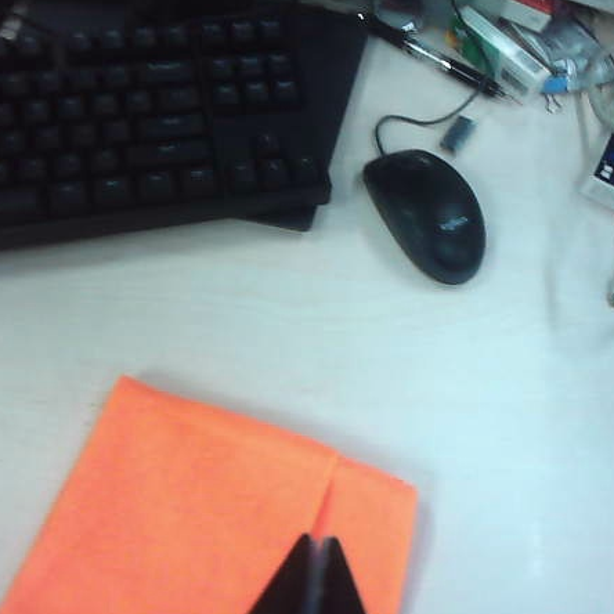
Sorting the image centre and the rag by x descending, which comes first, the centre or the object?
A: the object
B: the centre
B
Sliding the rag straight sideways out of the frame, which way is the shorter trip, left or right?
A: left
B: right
A
